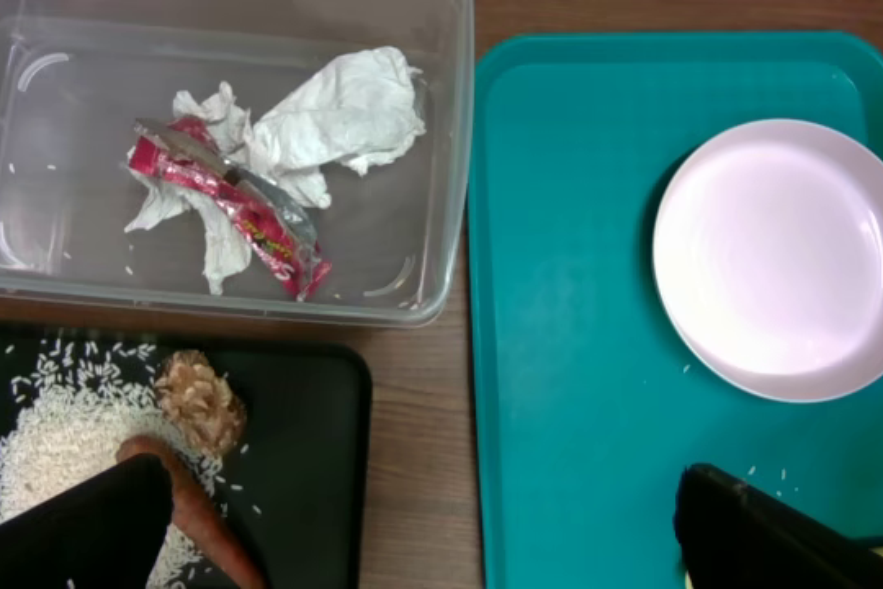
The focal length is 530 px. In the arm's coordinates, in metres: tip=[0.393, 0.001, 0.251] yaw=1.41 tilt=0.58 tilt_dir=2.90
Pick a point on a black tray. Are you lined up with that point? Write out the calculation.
Black tray: pixel (301, 383)
Spot straight below the gripper: (404, 396)
Gap right in the picture: about -0.066 m
Gap up in the picture: about 0.009 m
Picture right, in the arm's axes = (cos(yaw), sin(yaw)) = (cos(1.41), sin(1.41)) = (0.160, 0.987)
Picture up, in the arm's axes = (-sin(yaw), cos(yaw)) = (-0.987, 0.160)
Move = gap right * picture right + gap up * picture up = -0.066 * (0.160, 0.987) + 0.009 * (-0.987, 0.160) = (-0.019, -0.064) m
Target = tip + move = (0.393, 0.001) + (-0.019, -0.064) = (0.374, -0.063) m
Distance to move = sqrt((-0.019)^2 + (-0.064)^2) = 0.067 m
Lined up (within 0.02 m)? 0.067 >= 0.02, so no
